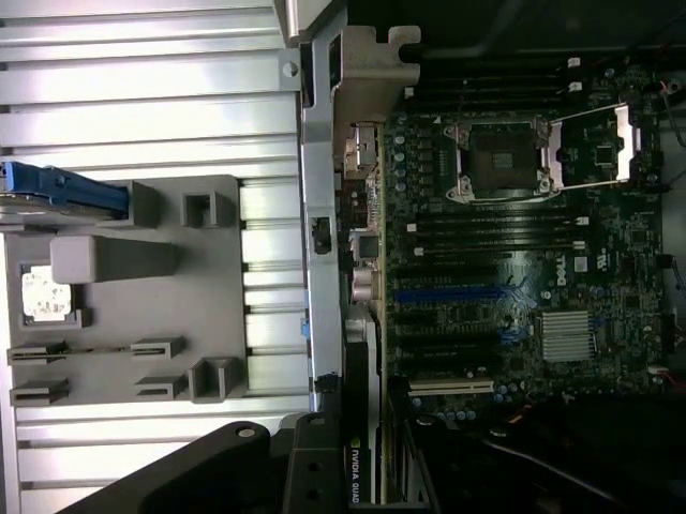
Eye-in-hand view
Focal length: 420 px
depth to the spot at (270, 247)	15.7 inches.
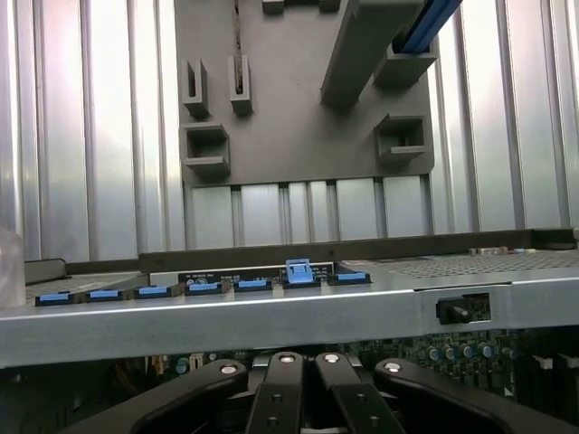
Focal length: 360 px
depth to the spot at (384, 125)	11.0 inches.
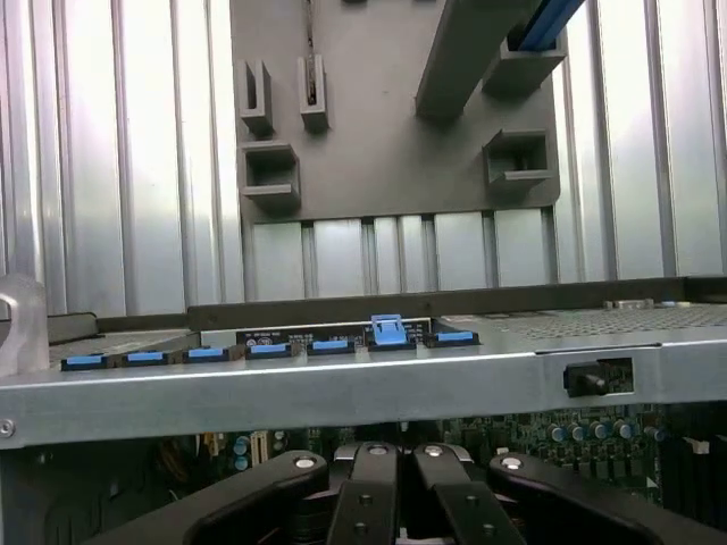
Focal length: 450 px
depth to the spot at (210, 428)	4.9 inches.
